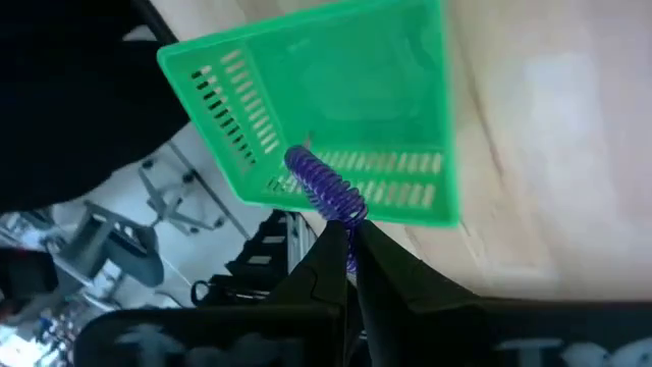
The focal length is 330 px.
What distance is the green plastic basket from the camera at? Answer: 19.4 cm
